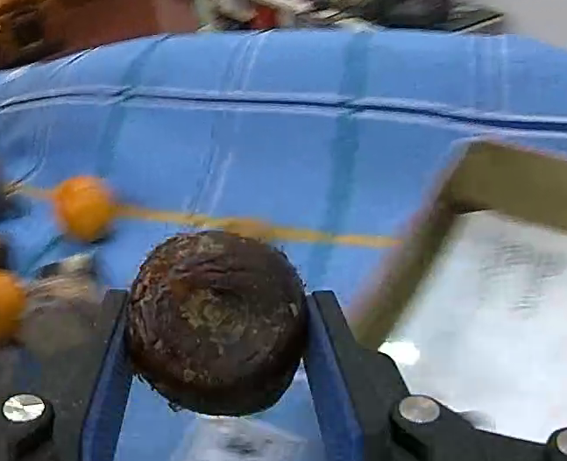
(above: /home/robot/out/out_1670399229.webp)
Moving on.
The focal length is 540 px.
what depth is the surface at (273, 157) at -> That's 12.1 inches.
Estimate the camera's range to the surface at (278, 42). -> Somewhere near 13.0 inches.
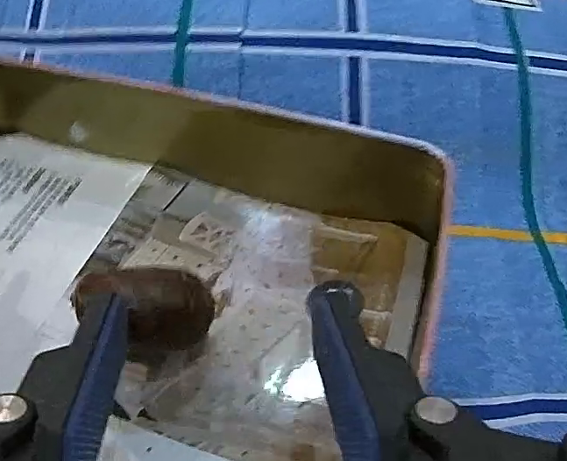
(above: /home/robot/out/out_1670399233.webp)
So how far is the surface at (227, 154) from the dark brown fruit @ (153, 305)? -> Close to 3.1 inches.
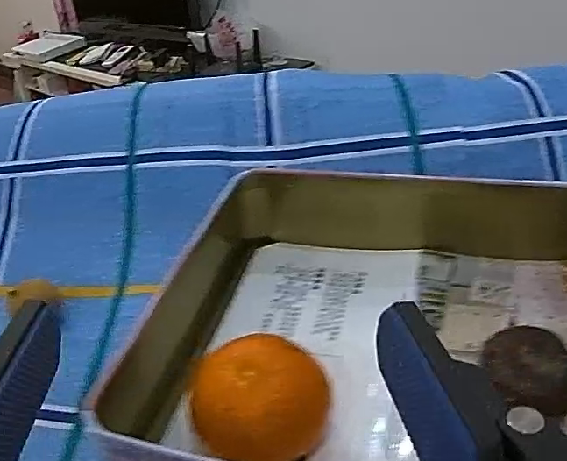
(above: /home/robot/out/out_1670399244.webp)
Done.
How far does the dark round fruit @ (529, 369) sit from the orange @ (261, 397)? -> Best guess: 3.5 inches.
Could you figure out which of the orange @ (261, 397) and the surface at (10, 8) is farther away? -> That would be the surface at (10, 8).
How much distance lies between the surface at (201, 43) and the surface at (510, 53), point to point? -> My estimate is 35.5 inches.
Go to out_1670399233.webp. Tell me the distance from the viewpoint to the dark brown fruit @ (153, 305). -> 5.4 inches, roughly.
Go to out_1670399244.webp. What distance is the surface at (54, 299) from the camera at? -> Its depth is about 9.5 inches.
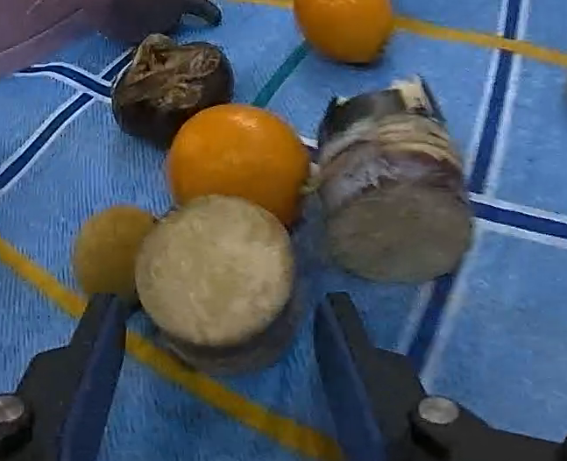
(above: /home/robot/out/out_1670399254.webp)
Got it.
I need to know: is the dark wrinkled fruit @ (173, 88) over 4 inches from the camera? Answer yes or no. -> Yes
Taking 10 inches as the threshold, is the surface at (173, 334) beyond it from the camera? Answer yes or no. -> No
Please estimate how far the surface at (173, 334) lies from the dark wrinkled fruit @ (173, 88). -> 3.5 inches or so.
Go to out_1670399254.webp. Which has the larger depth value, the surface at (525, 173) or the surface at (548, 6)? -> the surface at (548, 6)
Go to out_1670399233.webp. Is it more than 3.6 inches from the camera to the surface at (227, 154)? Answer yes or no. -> Yes
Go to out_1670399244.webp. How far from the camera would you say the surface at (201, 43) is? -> Approximately 60.8 inches.
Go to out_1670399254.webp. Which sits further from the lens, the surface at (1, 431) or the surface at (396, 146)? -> I think the surface at (396, 146).
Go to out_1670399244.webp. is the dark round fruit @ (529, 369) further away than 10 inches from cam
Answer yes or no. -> No
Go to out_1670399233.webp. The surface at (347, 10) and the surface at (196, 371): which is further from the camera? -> I'd go with the surface at (347, 10).
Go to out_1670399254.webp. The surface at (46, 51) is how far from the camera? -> It's 9.3 inches away.
